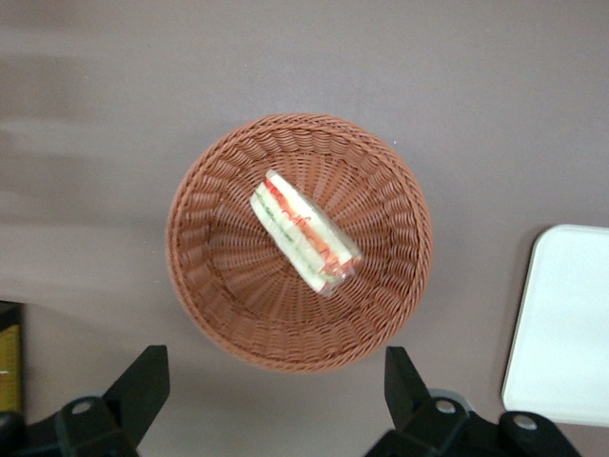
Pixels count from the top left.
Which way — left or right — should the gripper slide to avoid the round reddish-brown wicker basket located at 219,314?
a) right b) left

a)

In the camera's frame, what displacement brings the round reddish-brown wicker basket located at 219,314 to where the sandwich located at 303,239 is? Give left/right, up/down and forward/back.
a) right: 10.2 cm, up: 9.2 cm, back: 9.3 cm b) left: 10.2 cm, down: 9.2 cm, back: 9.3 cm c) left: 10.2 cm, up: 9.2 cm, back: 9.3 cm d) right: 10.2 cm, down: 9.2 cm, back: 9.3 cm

a)

